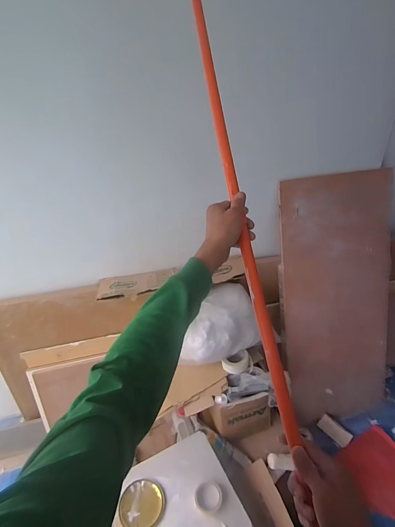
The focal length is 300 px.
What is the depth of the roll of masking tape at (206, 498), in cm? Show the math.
Edges: (209, 481), (209, 514)
Physical span ≈ 11.7 cm
Apparent span = 514 - 481 = 33 px
Depth = focal length * physical span / apparent span = 300 * 11.7 / 33 = 106.4 cm
